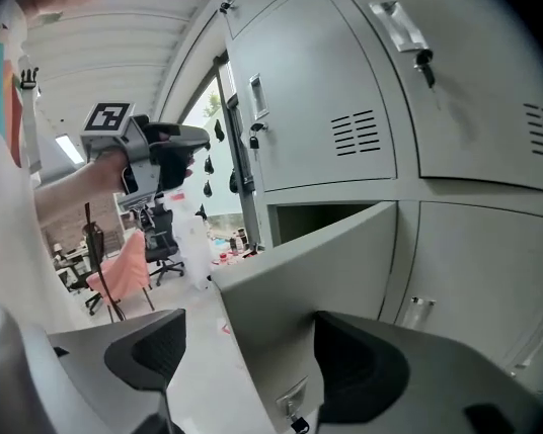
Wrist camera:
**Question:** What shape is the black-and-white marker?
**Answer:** Square

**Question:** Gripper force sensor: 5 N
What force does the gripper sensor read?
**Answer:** The gripper force sensor reads 5 N.

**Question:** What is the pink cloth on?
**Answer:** A chair

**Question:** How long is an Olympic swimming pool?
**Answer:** 50 metres

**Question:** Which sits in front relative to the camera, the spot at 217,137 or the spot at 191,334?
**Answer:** spot at 191,334

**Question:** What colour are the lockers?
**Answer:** Light grey

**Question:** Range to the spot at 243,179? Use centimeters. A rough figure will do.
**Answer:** 145

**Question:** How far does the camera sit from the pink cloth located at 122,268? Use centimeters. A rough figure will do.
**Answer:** 97

